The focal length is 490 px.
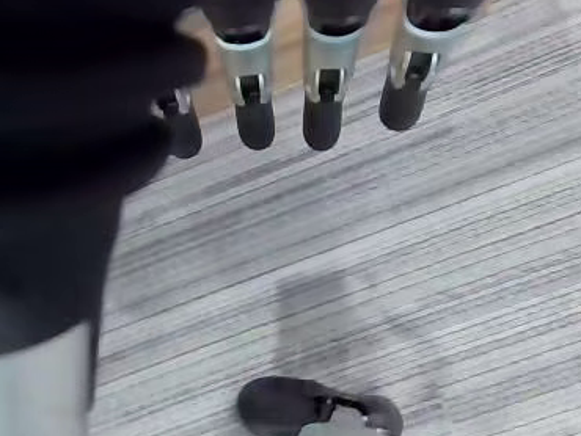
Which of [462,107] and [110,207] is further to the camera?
[462,107]

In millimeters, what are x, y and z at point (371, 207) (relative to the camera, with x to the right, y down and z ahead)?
(92, -11, 576)

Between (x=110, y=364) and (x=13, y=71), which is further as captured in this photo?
(x=110, y=364)

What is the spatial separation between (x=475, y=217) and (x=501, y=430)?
0.711ft

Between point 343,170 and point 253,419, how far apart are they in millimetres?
297

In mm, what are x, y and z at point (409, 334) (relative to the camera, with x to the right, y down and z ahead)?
(124, 125, 534)

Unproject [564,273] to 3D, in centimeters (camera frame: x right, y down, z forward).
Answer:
(28.1, 5.8, 53.7)

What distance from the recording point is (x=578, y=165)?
0.56 m

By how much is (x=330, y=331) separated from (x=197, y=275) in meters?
0.17

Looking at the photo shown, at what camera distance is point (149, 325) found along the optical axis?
22.58 inches

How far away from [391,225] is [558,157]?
0.628ft

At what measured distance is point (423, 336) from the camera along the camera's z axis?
1.748 ft

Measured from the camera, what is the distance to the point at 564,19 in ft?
2.01

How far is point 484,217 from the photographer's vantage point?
1.831 ft

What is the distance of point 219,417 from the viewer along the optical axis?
536mm

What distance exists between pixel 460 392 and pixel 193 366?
0.28 m

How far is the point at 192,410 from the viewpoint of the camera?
0.54 metres

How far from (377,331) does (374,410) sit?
0.09 meters

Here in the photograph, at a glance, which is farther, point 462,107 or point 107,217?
point 462,107

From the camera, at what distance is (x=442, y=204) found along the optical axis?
567 millimetres

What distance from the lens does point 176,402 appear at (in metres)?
0.55
